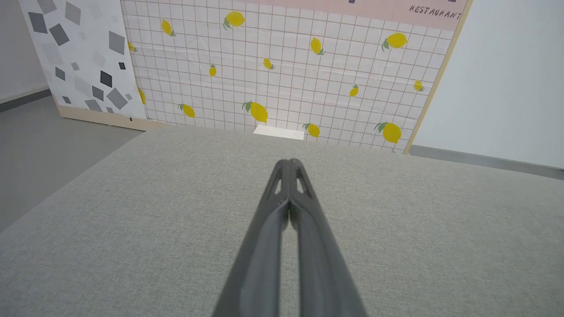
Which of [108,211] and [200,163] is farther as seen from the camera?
[200,163]

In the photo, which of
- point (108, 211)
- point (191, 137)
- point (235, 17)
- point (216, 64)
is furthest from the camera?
point (216, 64)

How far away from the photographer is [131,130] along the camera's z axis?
1.114 m

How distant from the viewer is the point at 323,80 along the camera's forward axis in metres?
0.860

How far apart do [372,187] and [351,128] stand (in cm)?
65.5

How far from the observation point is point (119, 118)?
3.604ft

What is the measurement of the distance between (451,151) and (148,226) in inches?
54.83

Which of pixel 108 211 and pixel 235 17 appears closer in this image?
pixel 108 211

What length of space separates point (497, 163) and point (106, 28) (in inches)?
79.00

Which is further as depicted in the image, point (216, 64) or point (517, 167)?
point (517, 167)

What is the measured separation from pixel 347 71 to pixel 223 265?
0.813 m

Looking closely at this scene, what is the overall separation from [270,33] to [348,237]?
78.0 centimetres

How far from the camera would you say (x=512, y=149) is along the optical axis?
1.073m

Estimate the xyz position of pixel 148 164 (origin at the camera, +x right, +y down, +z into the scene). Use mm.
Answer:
(-215, 23, 348)

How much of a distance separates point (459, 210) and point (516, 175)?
10.85 inches

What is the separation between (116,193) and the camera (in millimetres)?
287

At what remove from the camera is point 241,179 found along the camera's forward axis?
321 mm

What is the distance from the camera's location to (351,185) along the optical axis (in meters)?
0.329

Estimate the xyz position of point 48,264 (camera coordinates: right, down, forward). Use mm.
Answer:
(-231, 114, 197)

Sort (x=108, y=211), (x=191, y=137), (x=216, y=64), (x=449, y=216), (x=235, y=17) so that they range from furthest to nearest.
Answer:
(x=216, y=64)
(x=235, y=17)
(x=191, y=137)
(x=449, y=216)
(x=108, y=211)

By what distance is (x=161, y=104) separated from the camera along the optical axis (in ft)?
3.342

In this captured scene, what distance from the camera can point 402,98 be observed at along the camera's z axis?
2.786 ft

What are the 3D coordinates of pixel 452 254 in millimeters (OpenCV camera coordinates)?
(198, 121, 238)
